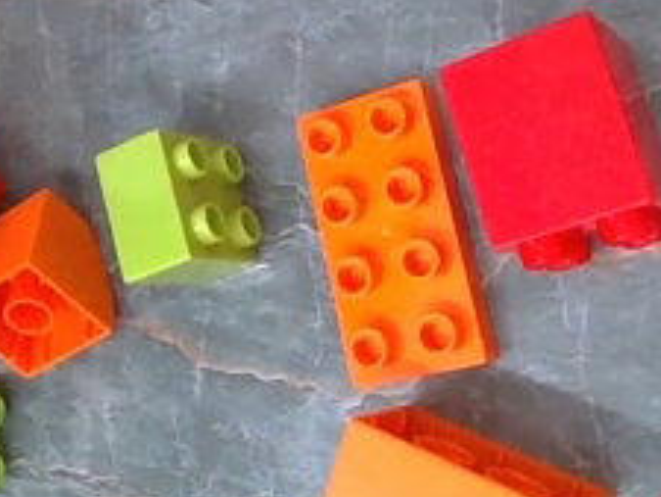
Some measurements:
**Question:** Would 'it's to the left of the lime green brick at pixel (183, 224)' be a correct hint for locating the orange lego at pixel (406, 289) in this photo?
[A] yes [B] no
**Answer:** B

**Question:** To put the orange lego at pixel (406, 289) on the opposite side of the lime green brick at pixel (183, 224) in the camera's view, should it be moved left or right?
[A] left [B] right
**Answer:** A

